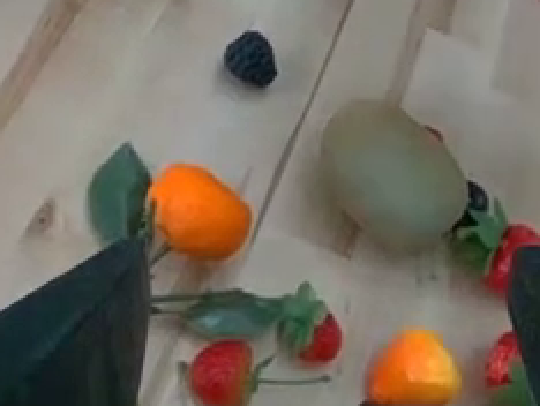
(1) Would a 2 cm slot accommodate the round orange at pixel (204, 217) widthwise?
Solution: no
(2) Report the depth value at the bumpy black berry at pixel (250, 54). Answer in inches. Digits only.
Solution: 14.0
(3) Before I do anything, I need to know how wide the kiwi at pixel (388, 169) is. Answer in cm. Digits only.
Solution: 6.9
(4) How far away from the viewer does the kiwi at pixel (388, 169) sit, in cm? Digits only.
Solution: 31.5
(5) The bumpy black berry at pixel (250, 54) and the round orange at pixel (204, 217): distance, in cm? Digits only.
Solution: 10.2
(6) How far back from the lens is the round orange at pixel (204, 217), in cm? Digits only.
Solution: 28.6
